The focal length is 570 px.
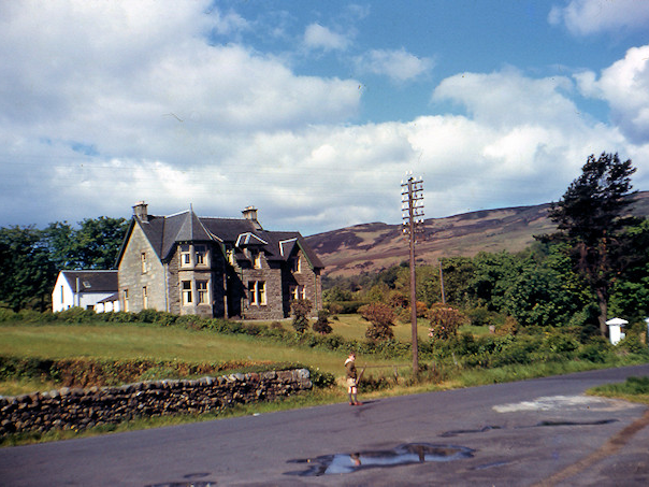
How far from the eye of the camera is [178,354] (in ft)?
115

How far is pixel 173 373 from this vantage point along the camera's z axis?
22204mm

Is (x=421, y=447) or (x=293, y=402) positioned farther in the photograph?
(x=293, y=402)

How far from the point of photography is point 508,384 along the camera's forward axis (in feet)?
85.2

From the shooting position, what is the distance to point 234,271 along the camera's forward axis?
182ft

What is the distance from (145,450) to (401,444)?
572 cm

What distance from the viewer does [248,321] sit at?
2079 inches

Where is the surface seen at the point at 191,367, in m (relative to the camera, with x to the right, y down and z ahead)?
(-6.24, 5.82, 26.93)

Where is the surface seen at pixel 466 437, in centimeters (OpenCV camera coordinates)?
(308, 419, 1227)

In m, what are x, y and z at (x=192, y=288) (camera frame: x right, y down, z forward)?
(-11.68, 4.01, 50.85)

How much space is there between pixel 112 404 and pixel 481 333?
161ft

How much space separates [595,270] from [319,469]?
53.2 metres

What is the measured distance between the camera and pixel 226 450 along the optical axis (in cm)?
1223

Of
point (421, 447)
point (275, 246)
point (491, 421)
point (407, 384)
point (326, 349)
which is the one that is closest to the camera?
point (421, 447)

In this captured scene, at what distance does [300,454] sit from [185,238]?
41613 millimetres

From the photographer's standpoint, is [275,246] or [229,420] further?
[275,246]

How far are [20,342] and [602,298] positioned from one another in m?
50.4

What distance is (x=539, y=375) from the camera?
30.1 m

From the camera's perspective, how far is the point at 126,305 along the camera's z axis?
57928mm

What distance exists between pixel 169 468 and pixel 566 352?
32335mm

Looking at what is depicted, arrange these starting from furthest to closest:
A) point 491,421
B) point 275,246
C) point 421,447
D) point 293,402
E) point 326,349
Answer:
point 275,246 → point 326,349 → point 293,402 → point 491,421 → point 421,447

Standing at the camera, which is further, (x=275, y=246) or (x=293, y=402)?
(x=275, y=246)

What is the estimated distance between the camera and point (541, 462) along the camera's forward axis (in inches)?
369
